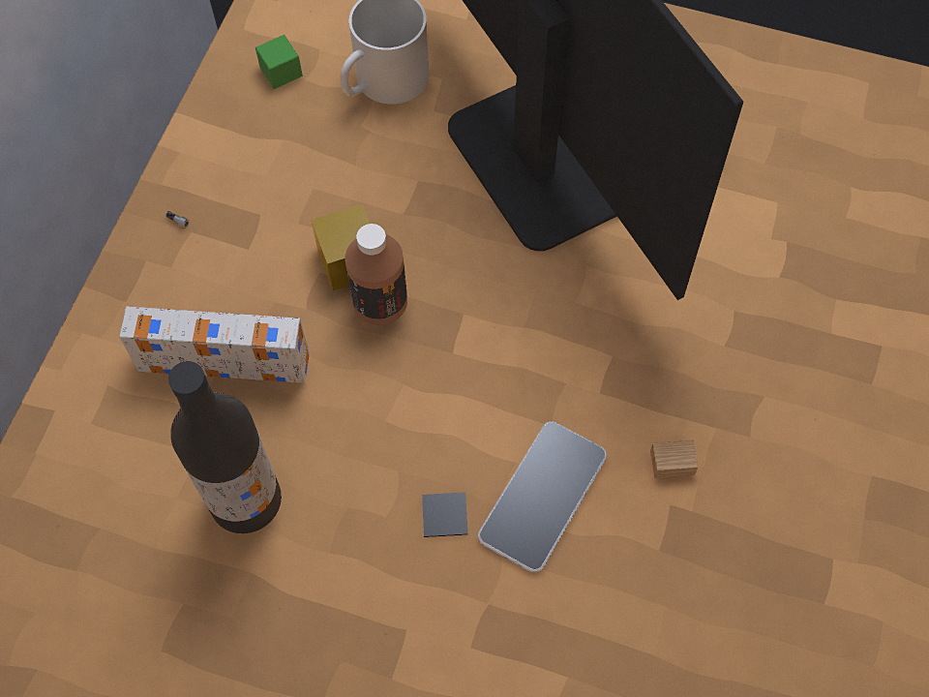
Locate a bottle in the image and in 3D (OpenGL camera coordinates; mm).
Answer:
(223, 453), at (-217, -94, -1132)

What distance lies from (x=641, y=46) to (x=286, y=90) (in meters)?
0.570

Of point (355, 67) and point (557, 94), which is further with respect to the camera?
point (355, 67)

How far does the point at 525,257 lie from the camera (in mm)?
1451

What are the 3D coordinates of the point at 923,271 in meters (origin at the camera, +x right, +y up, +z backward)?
(0.524, 0.088, -1.438)

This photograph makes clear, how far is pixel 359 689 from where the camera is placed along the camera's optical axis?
123.4cm

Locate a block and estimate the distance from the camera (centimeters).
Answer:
(674, 459), 131.5 centimeters

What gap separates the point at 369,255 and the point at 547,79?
0.261 meters

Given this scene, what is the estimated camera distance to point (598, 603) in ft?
4.168

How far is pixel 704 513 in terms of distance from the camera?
131.2 centimetres

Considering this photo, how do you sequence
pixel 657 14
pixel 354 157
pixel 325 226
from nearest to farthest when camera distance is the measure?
pixel 657 14 → pixel 325 226 → pixel 354 157

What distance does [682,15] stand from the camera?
1.608 metres

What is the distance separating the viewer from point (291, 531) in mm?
1307

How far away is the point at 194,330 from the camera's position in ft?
4.319

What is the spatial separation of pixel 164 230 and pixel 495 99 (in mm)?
429

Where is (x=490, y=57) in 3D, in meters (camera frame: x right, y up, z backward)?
(0.032, 0.365, -1.581)

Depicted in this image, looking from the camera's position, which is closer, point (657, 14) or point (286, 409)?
point (657, 14)

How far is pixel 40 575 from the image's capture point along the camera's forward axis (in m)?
1.288

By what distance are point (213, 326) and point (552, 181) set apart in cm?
43.9
